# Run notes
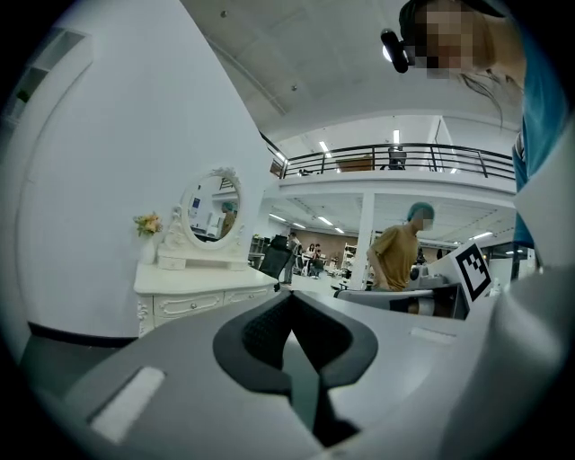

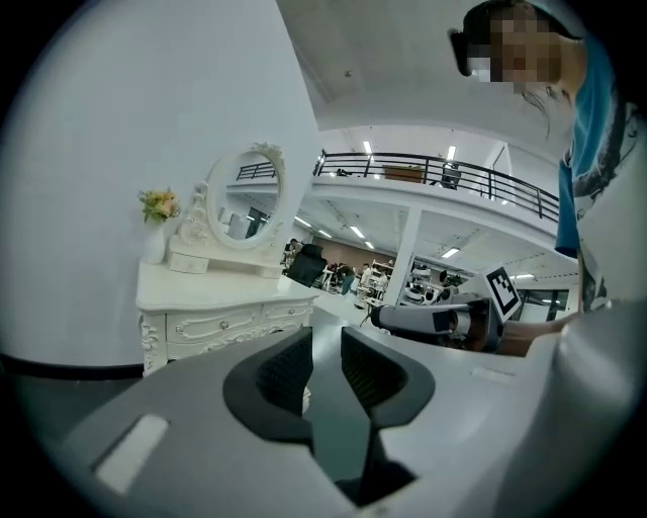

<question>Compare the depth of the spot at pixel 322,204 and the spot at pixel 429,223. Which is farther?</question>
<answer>spot at pixel 322,204</answer>
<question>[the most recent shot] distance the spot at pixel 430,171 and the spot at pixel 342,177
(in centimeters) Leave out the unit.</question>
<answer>186.2</answer>
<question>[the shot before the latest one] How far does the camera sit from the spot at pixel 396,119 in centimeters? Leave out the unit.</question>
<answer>275.0</answer>
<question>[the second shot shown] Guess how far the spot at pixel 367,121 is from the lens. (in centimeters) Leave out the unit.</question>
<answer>312.7</answer>
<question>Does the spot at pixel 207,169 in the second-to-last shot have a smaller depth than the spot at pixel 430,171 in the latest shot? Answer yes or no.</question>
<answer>Yes.</answer>
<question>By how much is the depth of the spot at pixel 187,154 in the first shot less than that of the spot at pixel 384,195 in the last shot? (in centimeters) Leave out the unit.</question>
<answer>190.1</answer>
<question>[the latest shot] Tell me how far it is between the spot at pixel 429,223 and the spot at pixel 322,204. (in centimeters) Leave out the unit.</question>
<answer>273.3</answer>
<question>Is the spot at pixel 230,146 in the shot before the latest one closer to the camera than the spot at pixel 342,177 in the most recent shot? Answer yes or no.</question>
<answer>Yes.</answer>
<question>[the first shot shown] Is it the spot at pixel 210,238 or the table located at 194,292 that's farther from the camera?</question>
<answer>spot at pixel 210,238</answer>
